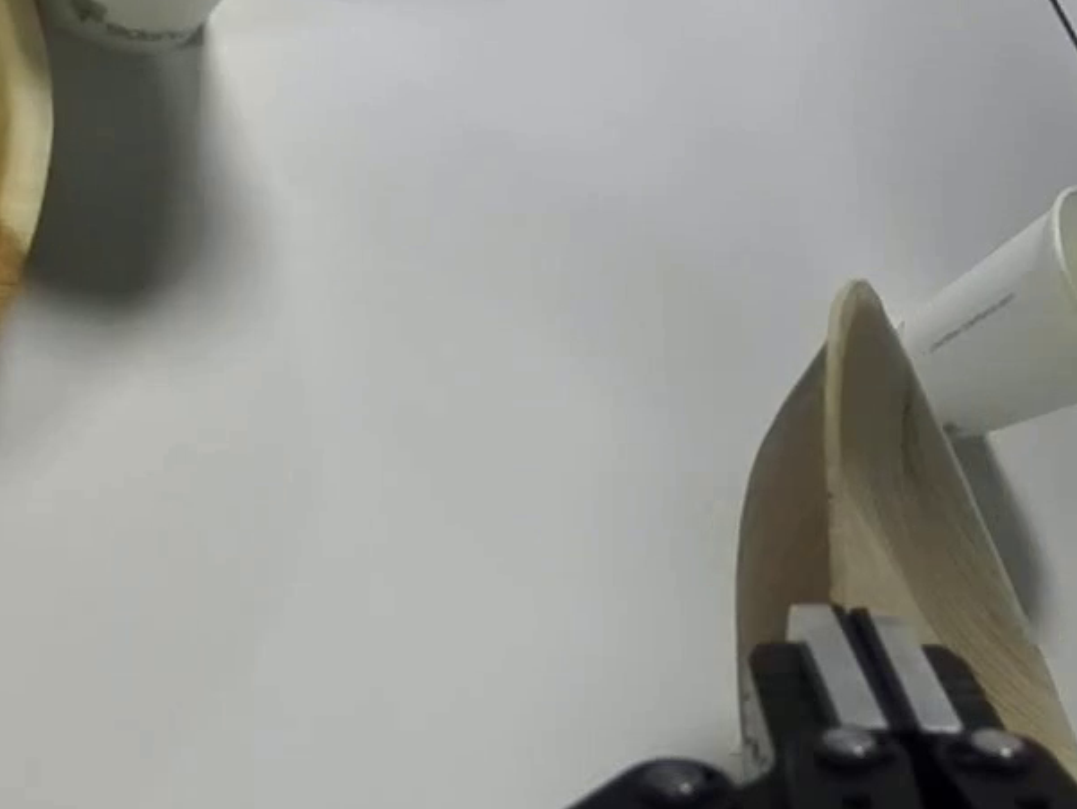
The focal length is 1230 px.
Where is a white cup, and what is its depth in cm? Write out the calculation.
Pixel: (1045, 330)
Opposite edges: (1005, 244), (1072, 405)
Span in the image = √((1072 − 1005)² + (405 − 244)²) = 174 px
True span ≈ 6.5 cm
Depth = focal length × true span / span in the image = 1230 × 6.5 / 174 = 45.9 cm
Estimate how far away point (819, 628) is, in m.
0.16
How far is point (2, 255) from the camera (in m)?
0.25
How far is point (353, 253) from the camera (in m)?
0.35
